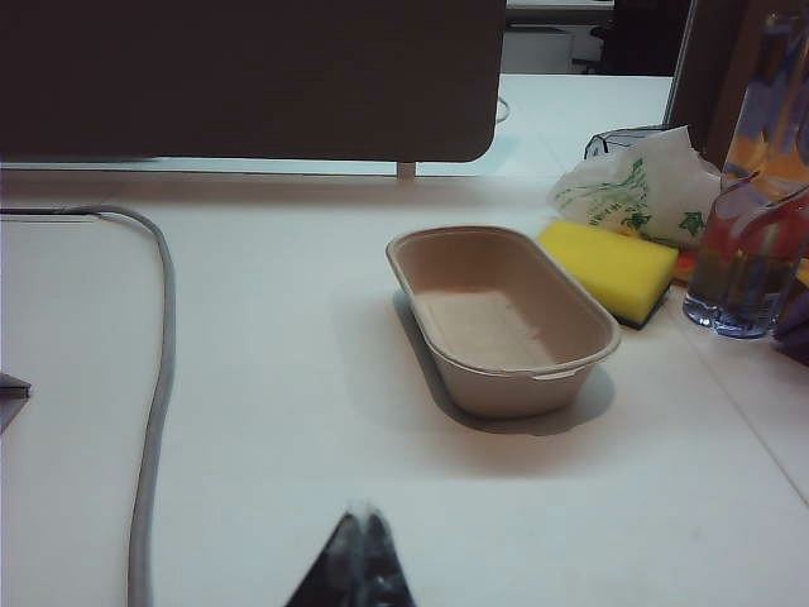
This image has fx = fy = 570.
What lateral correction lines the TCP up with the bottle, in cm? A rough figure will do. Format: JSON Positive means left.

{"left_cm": -23}

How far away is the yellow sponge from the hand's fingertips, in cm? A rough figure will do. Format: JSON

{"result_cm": 37}

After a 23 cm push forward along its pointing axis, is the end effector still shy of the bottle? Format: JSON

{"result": true}

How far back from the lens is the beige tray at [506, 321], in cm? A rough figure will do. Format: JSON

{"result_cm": 42}

